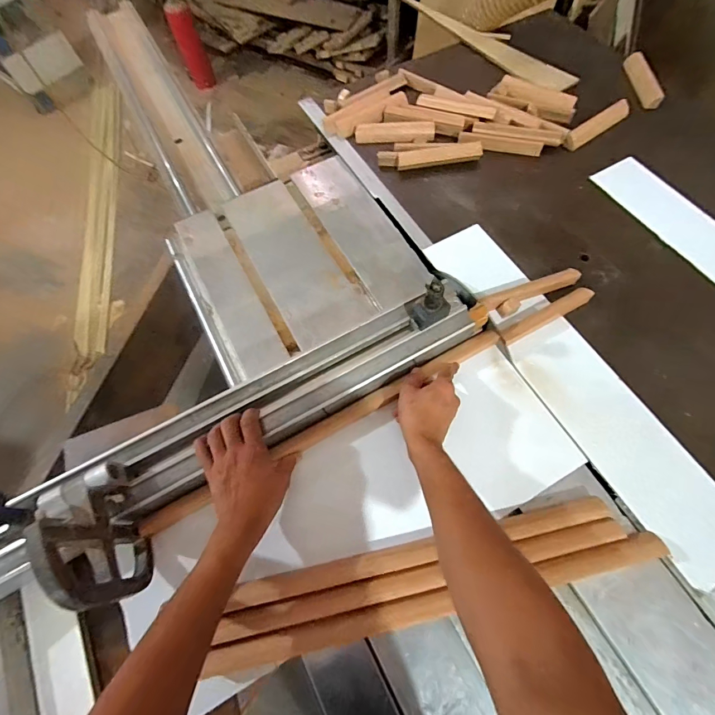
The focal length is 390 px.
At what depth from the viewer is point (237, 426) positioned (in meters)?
0.477

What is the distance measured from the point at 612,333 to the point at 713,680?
0.444m

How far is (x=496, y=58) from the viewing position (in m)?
0.911

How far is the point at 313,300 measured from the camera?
661 mm

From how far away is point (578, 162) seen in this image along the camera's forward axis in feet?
2.492

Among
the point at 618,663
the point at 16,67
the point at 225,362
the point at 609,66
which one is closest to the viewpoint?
the point at 618,663

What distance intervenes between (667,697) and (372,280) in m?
0.644

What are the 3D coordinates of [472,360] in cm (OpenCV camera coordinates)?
(17.7, 0.4, 59.2)

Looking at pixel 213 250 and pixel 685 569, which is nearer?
pixel 685 569

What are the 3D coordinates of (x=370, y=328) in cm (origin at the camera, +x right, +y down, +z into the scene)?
(1.9, -4.1, 54.9)

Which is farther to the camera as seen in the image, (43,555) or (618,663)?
(618,663)

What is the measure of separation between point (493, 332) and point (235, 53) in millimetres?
2488

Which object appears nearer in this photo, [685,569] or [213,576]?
[213,576]

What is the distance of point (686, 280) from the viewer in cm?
61.0

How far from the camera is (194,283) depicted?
0.694 meters

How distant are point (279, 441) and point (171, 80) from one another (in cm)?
107.2

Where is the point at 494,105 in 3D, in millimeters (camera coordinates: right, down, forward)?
(279, -515, 786)

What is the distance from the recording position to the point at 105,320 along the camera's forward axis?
1620 millimetres

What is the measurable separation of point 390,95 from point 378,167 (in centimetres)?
20.4

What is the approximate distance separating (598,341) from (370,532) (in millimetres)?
479

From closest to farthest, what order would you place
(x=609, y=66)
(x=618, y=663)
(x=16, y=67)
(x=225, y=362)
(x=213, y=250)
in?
(x=618, y=663) < (x=225, y=362) < (x=213, y=250) < (x=609, y=66) < (x=16, y=67)

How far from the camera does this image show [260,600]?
0.465 meters

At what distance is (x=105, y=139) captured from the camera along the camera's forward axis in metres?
2.044
